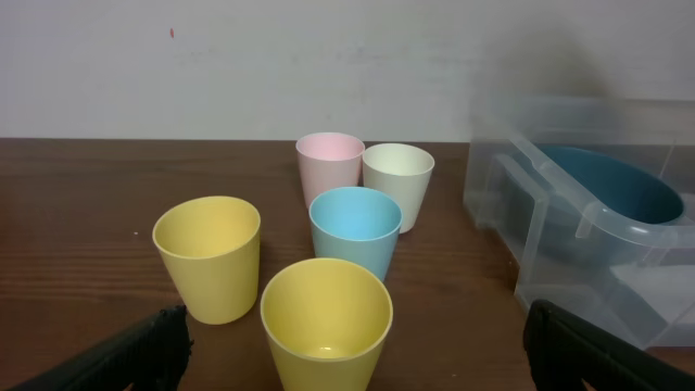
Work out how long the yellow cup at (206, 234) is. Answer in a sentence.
The true length of the yellow cup at (206, 234), not its pixel size, is 4.0 in.

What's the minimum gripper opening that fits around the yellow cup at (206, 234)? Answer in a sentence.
In reality, the yellow cup at (206, 234) is 2.6 in wide.

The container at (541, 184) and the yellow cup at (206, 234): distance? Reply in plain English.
Straight-line distance, the container at (541, 184) to the yellow cup at (206, 234): 11.1 in.

